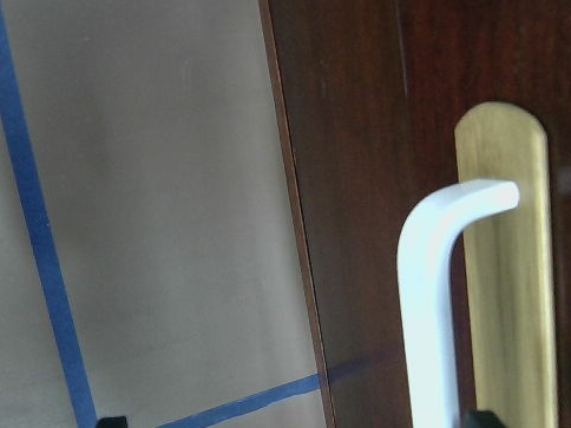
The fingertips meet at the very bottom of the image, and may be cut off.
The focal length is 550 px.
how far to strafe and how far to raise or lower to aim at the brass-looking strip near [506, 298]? Right 2.4in, up 1.5in
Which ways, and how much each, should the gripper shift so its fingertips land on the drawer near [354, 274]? Right 1.4in, up 1.0in, forward 3.8in
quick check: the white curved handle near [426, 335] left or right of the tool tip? Right
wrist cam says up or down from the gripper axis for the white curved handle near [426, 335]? Up
